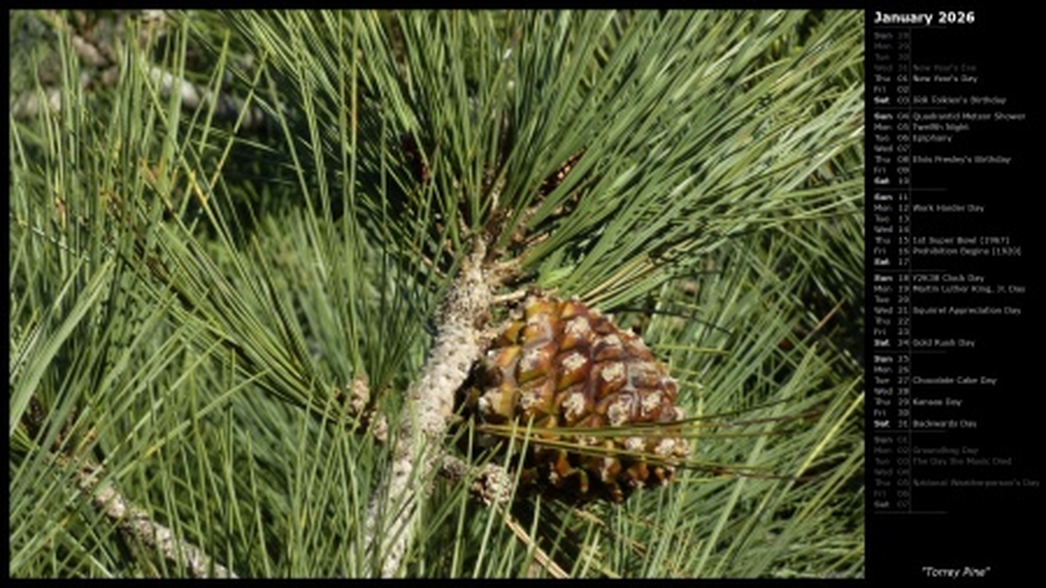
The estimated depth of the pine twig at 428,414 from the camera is 4ft.
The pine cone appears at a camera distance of 4ft.
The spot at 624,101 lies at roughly 4ft from the camera.
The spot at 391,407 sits 4ft from the camera.
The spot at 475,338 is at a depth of 4ft.
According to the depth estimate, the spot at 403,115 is 4ft from the camera.
